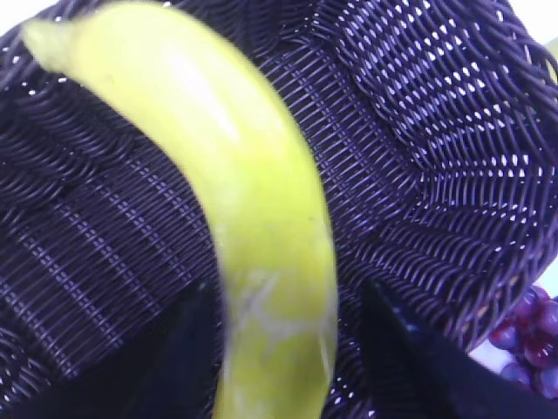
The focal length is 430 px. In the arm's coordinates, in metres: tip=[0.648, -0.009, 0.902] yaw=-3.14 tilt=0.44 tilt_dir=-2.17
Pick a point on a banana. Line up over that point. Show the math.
Banana: pixel (254, 219)
Where the gripper would land: (223, 250)
Offset right in the picture ≈ -0.013 m (as if seen from straight overhead; perspective puts the point's pixel right of the landing spot)
Offset up in the picture ≈ 0.027 m
Picture right, in the arm's axes = (cos(yaw), sin(yaw)) = (cos(-3.14), sin(-3.14)) = (-1.000, -0.002)
Picture up, in the arm's axes = (-sin(yaw), cos(yaw)) = (0.002, -1.000)
Move = offset right × picture right + offset up × picture up = -0.013 × (-1.000, -0.002) + 0.027 × (0.002, -1.000) = (0.013, -0.027) m
New position = tip + move = (0.648, -0.009) + (0.013, -0.027) = (0.661, -0.036) m
Distance to move = √(0.013² + (-0.027)²) = 0.030 m
Lined up before the move (within 0.02 m)? 0.030 ≥ 0.02, so no
